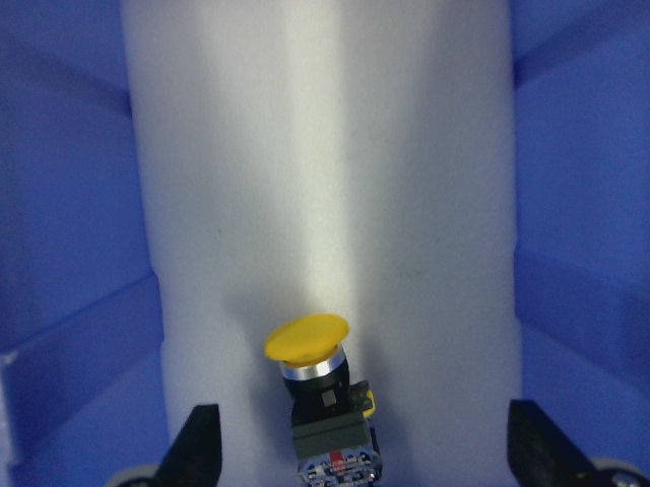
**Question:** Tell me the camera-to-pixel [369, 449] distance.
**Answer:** 20.1 cm

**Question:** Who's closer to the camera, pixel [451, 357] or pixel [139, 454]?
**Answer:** pixel [139, 454]

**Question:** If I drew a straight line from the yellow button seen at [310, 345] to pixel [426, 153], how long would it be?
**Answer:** 10.2 cm

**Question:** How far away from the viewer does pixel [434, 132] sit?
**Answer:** 21.7 cm

